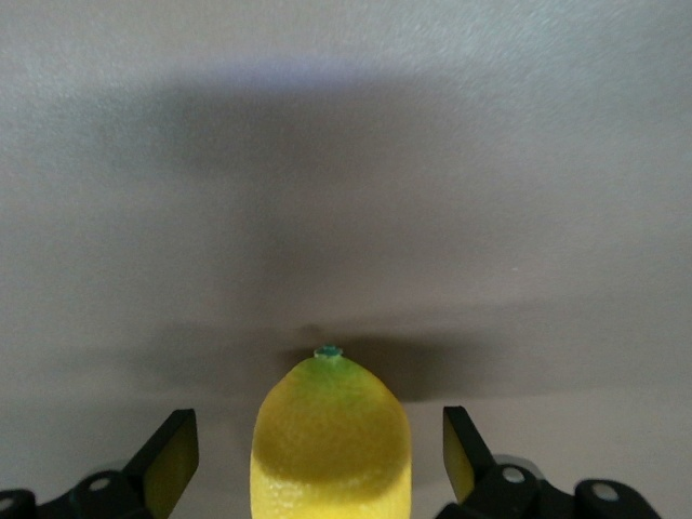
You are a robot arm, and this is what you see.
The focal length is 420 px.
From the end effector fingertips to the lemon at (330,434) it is 34 millimetres.
